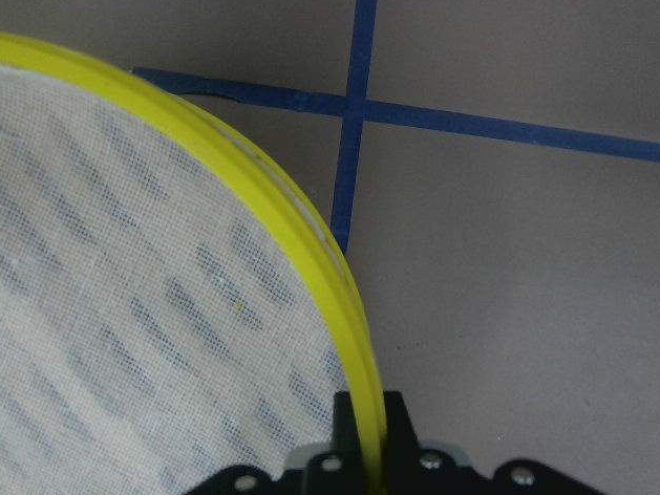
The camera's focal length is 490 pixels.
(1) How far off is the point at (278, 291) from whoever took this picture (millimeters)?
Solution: approx. 154 millimetres
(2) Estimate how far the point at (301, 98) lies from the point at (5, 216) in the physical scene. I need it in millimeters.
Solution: approx. 136 millimetres
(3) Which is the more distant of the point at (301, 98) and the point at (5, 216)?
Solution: the point at (301, 98)
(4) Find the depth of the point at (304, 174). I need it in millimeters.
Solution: approx. 242 millimetres
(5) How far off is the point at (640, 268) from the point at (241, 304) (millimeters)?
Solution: approx. 223 millimetres
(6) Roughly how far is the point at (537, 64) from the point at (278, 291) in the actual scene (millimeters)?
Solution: approx. 182 millimetres
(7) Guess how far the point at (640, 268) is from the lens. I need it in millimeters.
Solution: approx. 264 millimetres
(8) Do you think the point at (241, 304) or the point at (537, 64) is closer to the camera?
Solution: the point at (241, 304)
